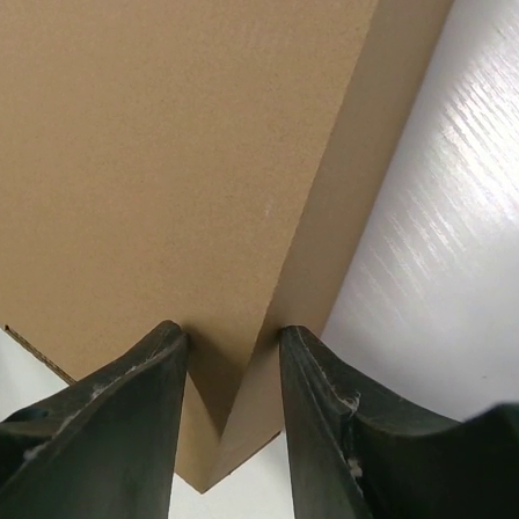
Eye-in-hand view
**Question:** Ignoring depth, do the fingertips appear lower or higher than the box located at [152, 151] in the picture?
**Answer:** lower

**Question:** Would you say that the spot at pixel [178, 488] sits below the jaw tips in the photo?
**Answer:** yes

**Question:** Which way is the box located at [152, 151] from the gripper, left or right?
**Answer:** left

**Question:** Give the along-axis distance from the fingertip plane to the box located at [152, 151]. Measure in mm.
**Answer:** 48 millimeters

